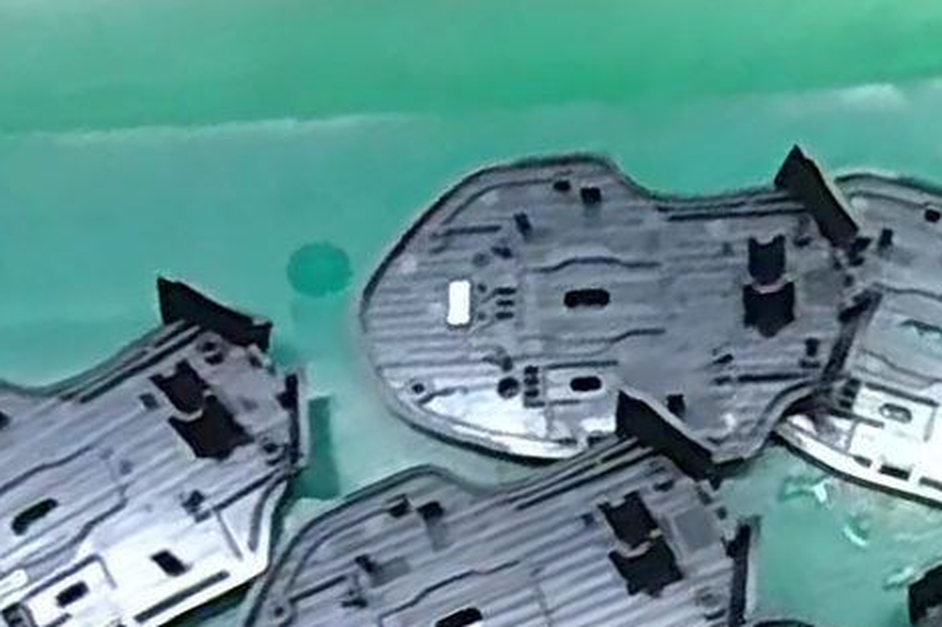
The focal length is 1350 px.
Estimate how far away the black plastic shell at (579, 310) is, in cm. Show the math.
Opposite edges: (357, 301), (855, 310)
Physical size ≈ 11.5 cm
Size in pixels = √((855 − 357)² + (310 − 301)²) = 498 px
Depth = focal length × physical size / size in pixels = 1350 × 11.5 / 498 = 31.2 cm
